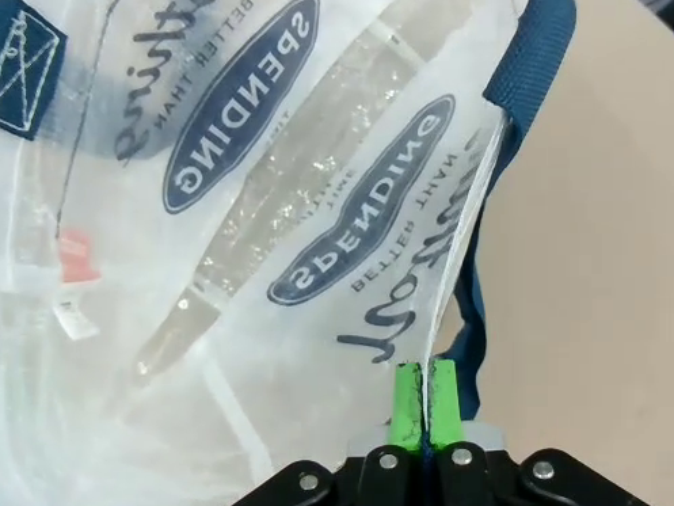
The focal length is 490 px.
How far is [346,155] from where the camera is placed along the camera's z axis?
11.59 inches

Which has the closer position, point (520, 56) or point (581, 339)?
point (520, 56)

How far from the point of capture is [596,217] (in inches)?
14.25

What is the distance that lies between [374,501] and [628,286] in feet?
1.201

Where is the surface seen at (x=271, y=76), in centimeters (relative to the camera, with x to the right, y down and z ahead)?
(-4.0, -10.5, 28.0)

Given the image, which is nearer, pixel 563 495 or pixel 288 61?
pixel 563 495

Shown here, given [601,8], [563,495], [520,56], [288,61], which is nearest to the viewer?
[563,495]

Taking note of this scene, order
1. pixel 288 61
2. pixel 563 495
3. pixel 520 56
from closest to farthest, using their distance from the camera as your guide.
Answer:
pixel 563 495
pixel 520 56
pixel 288 61

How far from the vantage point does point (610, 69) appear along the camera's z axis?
35.7 cm

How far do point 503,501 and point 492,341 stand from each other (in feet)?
0.960

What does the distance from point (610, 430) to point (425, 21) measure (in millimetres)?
366

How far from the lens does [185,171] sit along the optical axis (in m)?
0.282

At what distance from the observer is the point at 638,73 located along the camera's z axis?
14.05 inches

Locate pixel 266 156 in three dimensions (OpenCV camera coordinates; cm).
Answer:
(-4.4, -6.0, 30.0)

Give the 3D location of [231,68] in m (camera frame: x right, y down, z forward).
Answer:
(-0.062, -0.106, 0.267)

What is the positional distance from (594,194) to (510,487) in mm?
338

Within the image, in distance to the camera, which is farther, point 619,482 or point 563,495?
point 619,482

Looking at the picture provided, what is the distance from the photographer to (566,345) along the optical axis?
365 millimetres

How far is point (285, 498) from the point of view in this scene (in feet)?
0.287

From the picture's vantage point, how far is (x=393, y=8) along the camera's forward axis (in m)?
0.287

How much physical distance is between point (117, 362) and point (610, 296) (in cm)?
37.6

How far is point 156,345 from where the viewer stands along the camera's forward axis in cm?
30.1

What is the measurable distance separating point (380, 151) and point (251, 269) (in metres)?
0.106
